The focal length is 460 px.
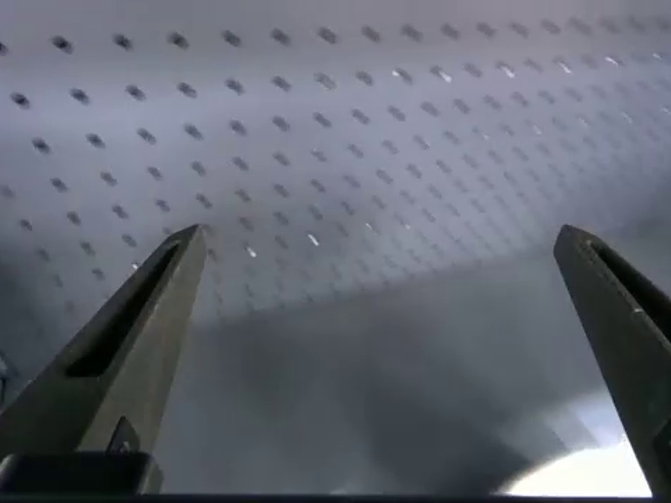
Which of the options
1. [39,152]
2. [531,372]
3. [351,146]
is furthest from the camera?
[531,372]

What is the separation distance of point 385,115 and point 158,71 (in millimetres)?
145

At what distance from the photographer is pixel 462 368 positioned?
1.268 feet

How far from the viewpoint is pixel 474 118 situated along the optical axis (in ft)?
1.126

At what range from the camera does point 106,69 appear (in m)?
0.251

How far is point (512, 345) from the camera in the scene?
407 mm

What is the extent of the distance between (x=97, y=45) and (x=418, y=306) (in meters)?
0.320

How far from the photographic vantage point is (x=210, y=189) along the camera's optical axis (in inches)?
12.34

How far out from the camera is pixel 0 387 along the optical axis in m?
0.347

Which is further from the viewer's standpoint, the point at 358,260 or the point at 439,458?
the point at 358,260

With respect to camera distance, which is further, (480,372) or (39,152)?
(480,372)

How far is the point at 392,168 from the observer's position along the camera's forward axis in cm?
35.0

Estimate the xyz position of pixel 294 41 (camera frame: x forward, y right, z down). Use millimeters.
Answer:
(266, -23, -122)

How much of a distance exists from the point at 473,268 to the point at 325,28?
0.294 meters

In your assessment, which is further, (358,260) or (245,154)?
(358,260)

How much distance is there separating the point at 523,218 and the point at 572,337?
0.401ft

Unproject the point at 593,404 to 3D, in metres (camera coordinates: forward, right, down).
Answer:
(0.369, 0.215, 0.127)

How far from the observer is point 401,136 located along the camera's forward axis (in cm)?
33.2

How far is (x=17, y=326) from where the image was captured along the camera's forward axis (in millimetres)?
340

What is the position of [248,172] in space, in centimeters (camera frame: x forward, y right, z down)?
(31.3, -5.8, -5.4)

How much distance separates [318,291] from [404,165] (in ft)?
0.461

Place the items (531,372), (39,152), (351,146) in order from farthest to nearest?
(531,372) → (351,146) → (39,152)

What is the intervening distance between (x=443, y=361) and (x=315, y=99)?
9.47 inches
